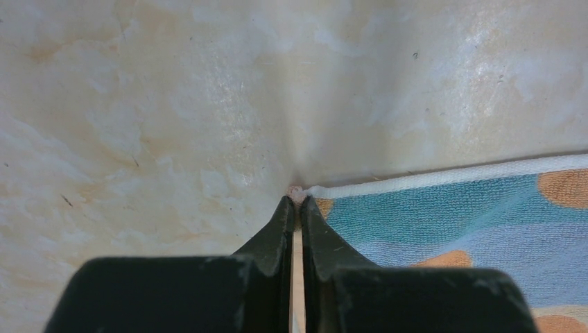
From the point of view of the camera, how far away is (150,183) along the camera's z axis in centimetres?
15.5

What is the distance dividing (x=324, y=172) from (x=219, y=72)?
63 mm

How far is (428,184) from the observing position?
0.14m

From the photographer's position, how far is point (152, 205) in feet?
0.53

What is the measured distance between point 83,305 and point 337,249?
64 mm

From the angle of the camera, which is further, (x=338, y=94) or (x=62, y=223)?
(x=62, y=223)

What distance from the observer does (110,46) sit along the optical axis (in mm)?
123

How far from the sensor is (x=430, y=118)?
123 millimetres

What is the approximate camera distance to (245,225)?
0.531ft

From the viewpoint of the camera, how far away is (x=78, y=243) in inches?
7.24

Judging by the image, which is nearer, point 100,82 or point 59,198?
point 100,82

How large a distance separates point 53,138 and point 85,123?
0.073 feet

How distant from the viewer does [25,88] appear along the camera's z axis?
0.14m

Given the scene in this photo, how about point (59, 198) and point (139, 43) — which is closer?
point (139, 43)

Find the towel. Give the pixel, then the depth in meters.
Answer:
[443, 215], 0.145 meters

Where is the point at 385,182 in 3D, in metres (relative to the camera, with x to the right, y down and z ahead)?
(0.040, 0.007, 0.139)

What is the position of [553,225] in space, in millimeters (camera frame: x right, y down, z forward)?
(121, 28, 140)

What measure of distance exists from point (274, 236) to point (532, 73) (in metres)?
0.11
